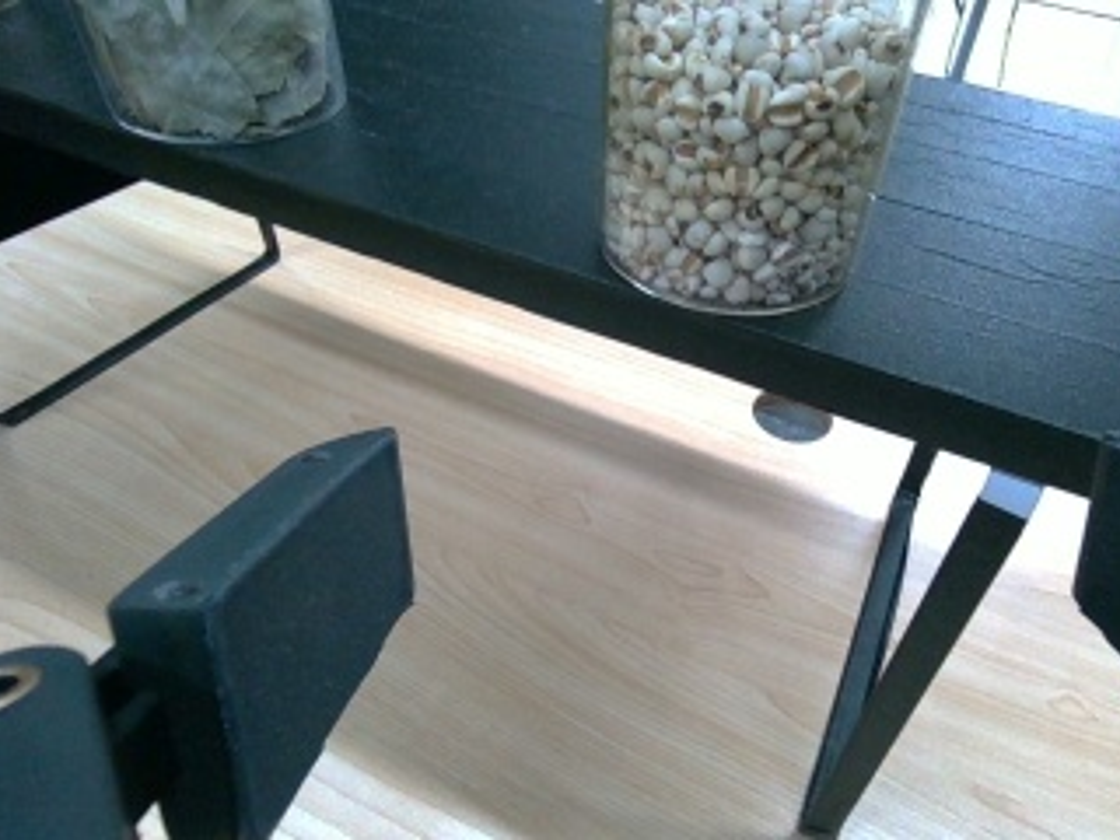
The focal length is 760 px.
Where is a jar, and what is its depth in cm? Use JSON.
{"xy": [754, 82], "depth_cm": 13.9}
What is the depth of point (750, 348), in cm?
17.1
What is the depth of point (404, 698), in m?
0.32
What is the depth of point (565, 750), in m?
0.31
